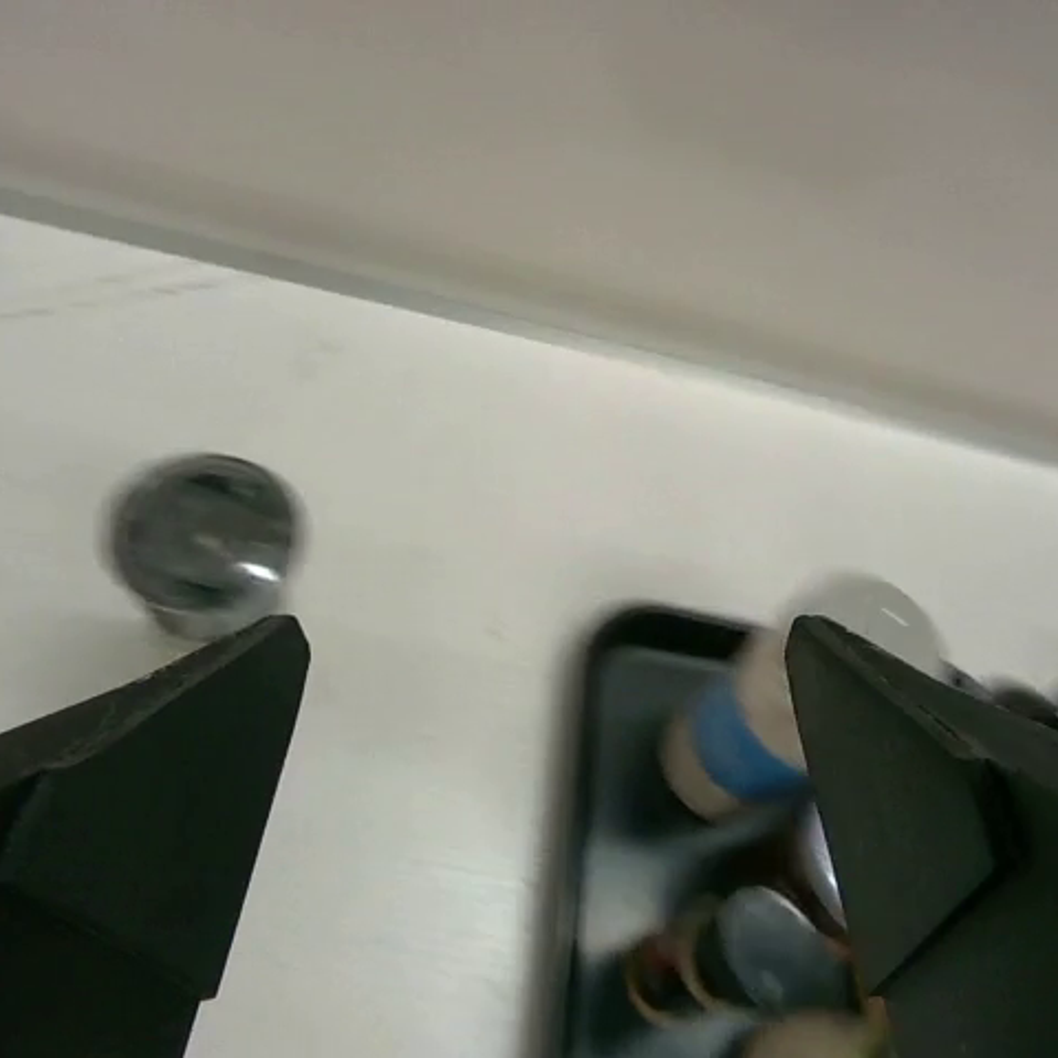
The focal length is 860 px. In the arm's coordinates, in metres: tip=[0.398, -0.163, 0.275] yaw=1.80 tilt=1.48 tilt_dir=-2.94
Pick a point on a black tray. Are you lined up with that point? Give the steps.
Black tray: at (638, 858)
Going straight down, the gripper lands at: (387, 920)
Gap right in the picture ≈ 0.111 m
Gap up in the picture ≈ 0.033 m
Picture right, in the arm's axes = (cos(yaw), sin(yaw)) = (cos(1.80), sin(1.80)) = (-0.227, 0.974)
Picture up, in the arm's axes = (-sin(yaw), cos(yaw)) = (-0.974, -0.227)
Move = gap right · picture right + gap up · picture up = 0.111 · (-0.227, 0.974) + 0.033 · (-0.974, -0.227) = (-0.057, 0.101) m
New position = tip + move = (0.398, -0.163) + (-0.057, 0.101) = (0.341, -0.062) m
Distance to move = √((-0.057)² + 0.101²) = 0.116 m
Lined up (within 0.02 m)? 0.116 ≥ 0.02, so no
